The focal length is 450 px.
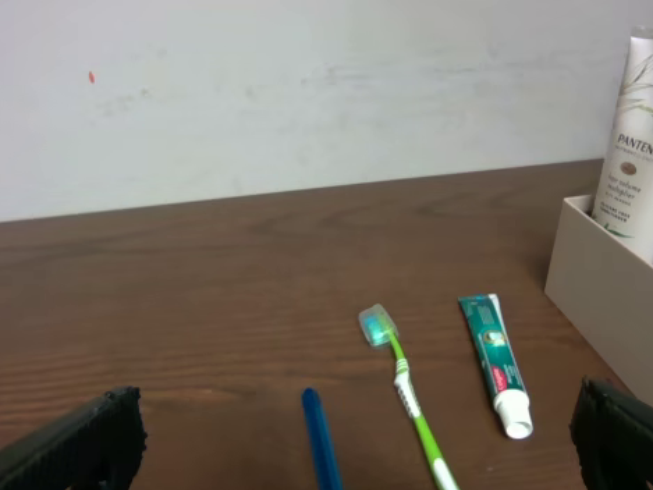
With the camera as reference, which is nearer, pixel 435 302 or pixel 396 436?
pixel 396 436

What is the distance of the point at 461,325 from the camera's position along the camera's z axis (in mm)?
367

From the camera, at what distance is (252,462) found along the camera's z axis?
278 mm

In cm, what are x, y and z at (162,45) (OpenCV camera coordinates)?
(-19.0, -23.2, 53.3)

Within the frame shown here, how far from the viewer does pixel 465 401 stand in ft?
0.990

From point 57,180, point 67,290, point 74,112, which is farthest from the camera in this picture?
point 57,180

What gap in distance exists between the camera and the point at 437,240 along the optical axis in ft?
1.597

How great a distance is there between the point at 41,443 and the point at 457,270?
402 millimetres

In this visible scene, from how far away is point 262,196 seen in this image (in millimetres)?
625

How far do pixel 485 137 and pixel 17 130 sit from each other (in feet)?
1.970

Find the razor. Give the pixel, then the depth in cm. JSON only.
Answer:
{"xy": [322, 441], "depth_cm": 27.9}

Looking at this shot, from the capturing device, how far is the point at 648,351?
0.894 feet

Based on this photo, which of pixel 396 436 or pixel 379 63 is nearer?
pixel 396 436

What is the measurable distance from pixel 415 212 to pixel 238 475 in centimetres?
36.5

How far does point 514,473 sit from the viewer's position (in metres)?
0.254

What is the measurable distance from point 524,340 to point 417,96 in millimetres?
360

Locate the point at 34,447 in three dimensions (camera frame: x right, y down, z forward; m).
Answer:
(-0.043, 0.030, 0.069)

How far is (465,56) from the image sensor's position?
1.849ft
